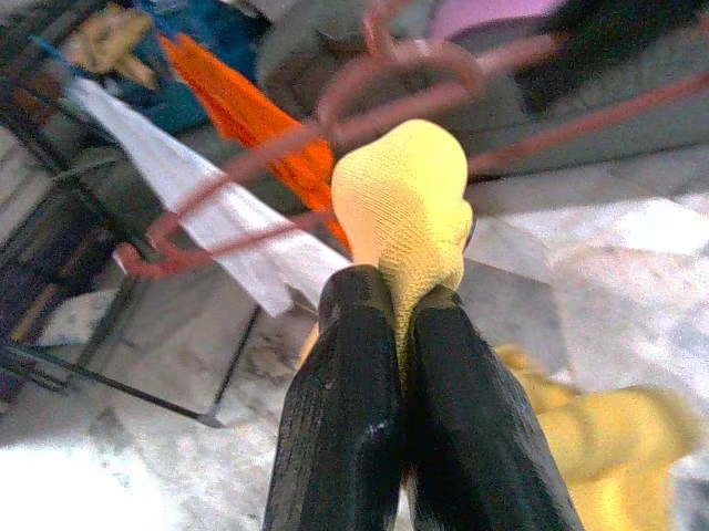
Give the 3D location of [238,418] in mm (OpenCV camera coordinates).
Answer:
(-302, 388, 1121)

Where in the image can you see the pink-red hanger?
[410, 83]

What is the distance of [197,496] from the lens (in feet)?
3.426

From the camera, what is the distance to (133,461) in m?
1.230

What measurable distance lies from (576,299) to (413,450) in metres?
0.904

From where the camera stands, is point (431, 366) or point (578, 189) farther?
point (578, 189)

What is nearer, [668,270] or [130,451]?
[668,270]

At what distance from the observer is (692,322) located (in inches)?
29.79

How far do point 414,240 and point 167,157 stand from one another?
648mm

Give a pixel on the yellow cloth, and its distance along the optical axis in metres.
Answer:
[404, 204], 0.096 metres

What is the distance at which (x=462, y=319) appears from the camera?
7.2cm

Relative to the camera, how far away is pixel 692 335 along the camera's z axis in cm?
74.6

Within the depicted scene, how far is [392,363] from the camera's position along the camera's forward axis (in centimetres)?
6.6

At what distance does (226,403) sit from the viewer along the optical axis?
1.176 meters

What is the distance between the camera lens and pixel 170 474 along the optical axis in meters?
1.134

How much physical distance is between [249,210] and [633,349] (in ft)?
2.277

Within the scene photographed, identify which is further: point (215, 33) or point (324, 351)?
point (215, 33)

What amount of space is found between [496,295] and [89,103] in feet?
2.619

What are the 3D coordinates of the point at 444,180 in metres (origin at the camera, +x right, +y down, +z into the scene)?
(0.019, -0.019, 0.101)
